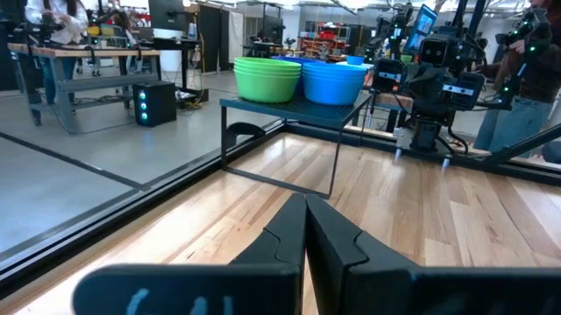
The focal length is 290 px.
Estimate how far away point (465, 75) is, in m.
0.485
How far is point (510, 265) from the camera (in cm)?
35.4
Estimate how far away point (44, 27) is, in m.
2.454
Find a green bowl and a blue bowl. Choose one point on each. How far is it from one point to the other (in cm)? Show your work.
Green bowl: at (266, 88), depth ≈ 47.1 cm
Blue bowl: at (328, 92), depth ≈ 49.9 cm
Offset in the image plane ≈ 10.8 cm
Depth offset = 49.9 - 47.1 = 2.8 cm
Straight-line distance = √(offset in the image plane² + depth offset²) = √(10.8² + 2.8²) = 11.2 cm
